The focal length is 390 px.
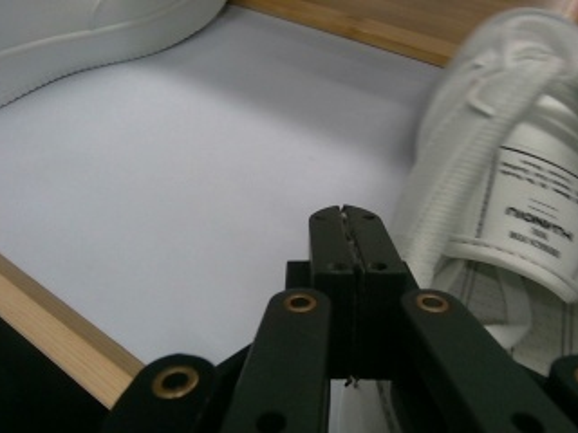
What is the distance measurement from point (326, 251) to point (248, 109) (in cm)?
20.5

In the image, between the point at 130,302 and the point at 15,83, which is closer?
the point at 130,302

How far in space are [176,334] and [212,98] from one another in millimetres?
170

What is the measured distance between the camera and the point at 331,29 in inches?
12.76

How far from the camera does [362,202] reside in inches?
8.61

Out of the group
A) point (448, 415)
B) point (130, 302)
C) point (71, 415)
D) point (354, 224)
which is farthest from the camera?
point (130, 302)

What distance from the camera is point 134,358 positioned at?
0.177m

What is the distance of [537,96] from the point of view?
14.7 centimetres

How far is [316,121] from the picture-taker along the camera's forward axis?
26.1 cm

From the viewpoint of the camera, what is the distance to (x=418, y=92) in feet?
0.898

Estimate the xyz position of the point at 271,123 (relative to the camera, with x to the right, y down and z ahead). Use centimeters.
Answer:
(-1.1, -6.2, 26.3)

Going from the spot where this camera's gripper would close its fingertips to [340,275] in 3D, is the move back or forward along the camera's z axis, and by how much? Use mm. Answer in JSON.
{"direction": "back", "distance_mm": 32}

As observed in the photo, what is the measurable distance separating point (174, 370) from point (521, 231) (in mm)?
117

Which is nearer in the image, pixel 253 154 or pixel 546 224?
pixel 546 224

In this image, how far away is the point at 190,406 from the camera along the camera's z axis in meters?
0.052

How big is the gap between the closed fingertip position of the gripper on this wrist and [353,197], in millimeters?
113

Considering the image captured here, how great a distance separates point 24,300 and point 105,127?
0.409 feet

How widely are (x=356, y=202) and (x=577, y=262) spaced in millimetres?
111

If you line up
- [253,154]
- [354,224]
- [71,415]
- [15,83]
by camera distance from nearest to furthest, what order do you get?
[354,224] < [71,415] < [253,154] < [15,83]

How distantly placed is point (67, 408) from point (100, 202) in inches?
4.30

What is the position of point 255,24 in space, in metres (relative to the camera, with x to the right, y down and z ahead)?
(-0.028, -0.166, 0.340)

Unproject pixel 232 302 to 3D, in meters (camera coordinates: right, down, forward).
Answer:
(-0.027, 0.041, 0.189)

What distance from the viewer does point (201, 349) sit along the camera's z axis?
0.578 feet

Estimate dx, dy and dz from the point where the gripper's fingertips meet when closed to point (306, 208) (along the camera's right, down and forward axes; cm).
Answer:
(-0.5, -1.1, 10.7)

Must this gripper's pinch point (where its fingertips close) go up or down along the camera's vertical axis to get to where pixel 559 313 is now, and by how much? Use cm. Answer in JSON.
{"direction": "down", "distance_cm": 3.5}

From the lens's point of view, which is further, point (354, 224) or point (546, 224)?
point (546, 224)

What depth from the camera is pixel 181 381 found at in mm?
59
